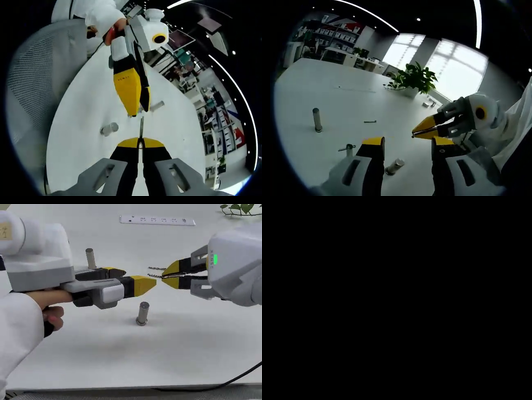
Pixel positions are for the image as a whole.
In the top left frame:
**Which one is deeper in the image, pixel (100,125) or pixel (142,37)?**
The farther one is pixel (100,125).

**Is pixel (93,132) in front of pixel (129,26), as seen from the camera? Yes or no?**
no

**Roughly how far is pixel (208,115) from pixel (122,38) in the actual scene, in meters? Round it.**
Close to 4.70 m.

**Between pixel (208,115) and pixel (122,38), which is further from where the shot was taken?**
pixel (208,115)

**Find the depth of pixel (92,65). Measure in meters. Round it.**
It's about 0.28 m away.

**Measure pixel (142,37) to pixel (100,125), straight line. Measure in meters. Round it.**
My estimate is 0.22 m.

**Quick check: how far is pixel (129,26) from pixel (92,65), in meters? Round it.**
I'd say 0.23 m.

